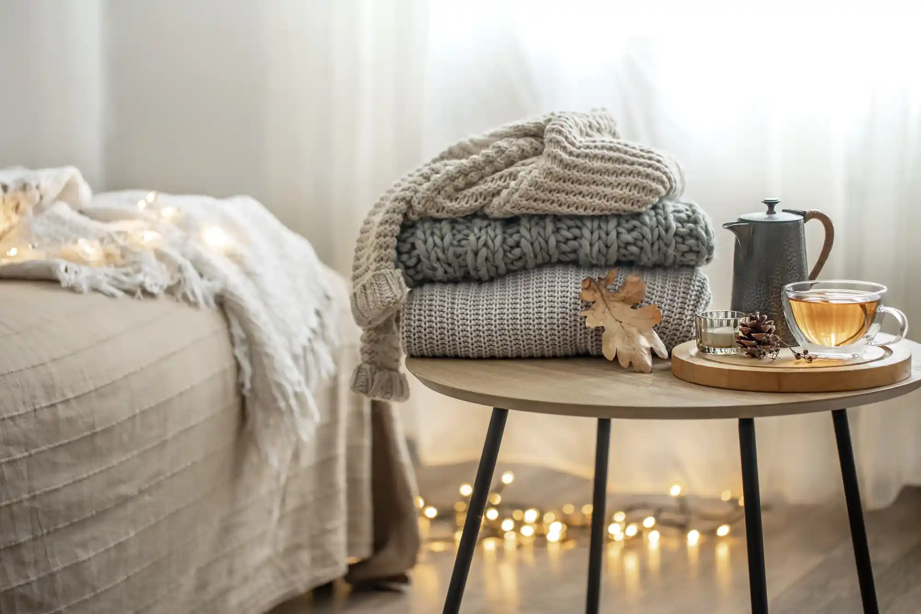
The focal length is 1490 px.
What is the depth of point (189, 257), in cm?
194.9
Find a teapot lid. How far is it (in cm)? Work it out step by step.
Pixel: (771, 214)
Endpoints: (738, 216), (800, 215)
Apparent span = sqrt((800 - 738)**2 + (216 - 215)**2) = 62 px
Real span ~ 6.7 cm
Depth = focal length * real span / apparent span = 1490 * 6.7 / 62 = 161.0 cm
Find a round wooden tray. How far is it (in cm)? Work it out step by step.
Pixel: (791, 371)
Endpoints: (671, 371), (911, 371)
Apparent span = 911 - 671 = 240 px
Real span ~ 23.8 cm
Depth = focal length * real span / apparent span = 1490 * 23.8 / 240 = 147.8 cm
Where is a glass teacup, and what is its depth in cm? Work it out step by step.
Pixel: (838, 316)
Endpoints: (784, 311), (907, 323)
Apparent span = sqrt((907 - 784)**2 + (323 - 311)**2) = 124 px
Real span ~ 12.7 cm
Depth = focal length * real span / apparent span = 1490 * 12.7 / 124 = 152.6 cm
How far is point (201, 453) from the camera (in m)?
1.84
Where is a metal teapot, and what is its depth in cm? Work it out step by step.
Pixel: (772, 259)
Endpoints: (754, 311), (789, 209)
Apparent span = sqrt((789 - 754)**2 + (311 - 209)**2) = 108 px
Real span ~ 11.5 cm
Depth = focal length * real span / apparent span = 1490 * 11.5 / 108 = 158.7 cm
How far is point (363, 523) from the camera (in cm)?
223.6
